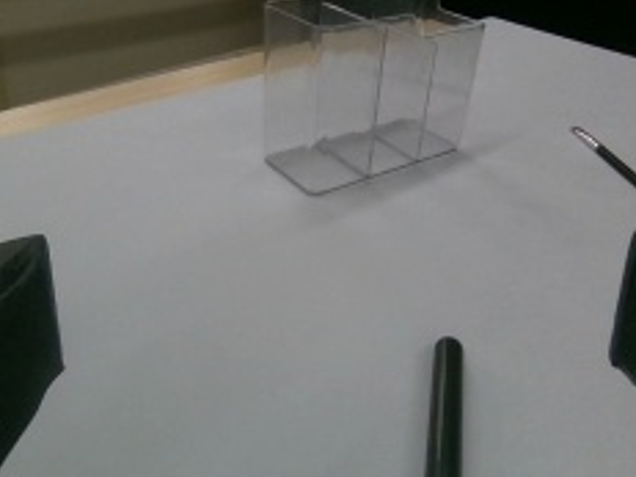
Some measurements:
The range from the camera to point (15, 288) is 0.075 m.
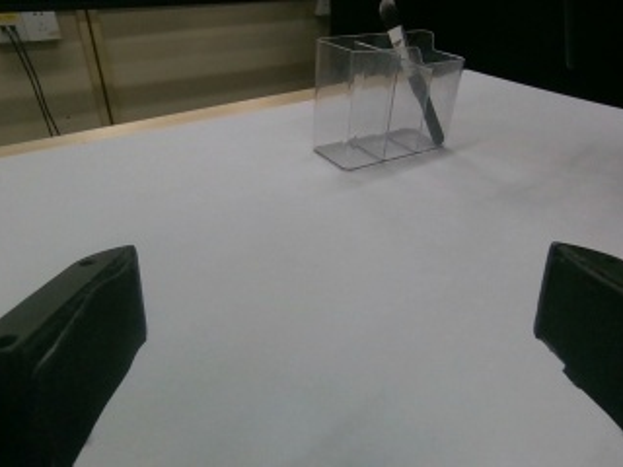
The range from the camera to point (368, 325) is 0.224 m.
